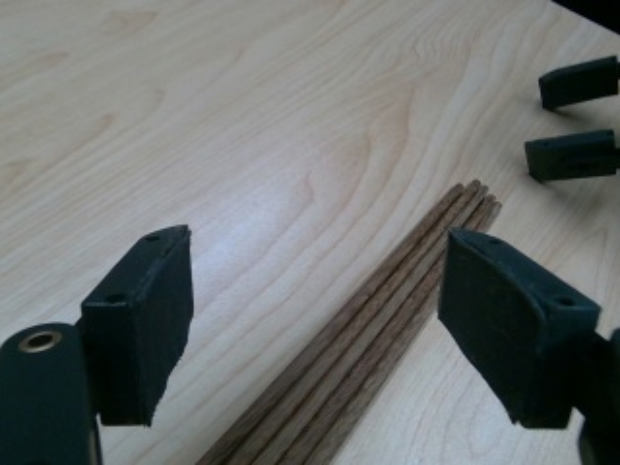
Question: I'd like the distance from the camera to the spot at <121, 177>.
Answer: About 19.1 cm.

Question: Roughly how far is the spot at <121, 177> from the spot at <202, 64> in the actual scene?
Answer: About 9.6 cm.

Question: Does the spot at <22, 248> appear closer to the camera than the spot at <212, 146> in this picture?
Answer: Yes.

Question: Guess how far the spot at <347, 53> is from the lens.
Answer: About 28.3 cm.

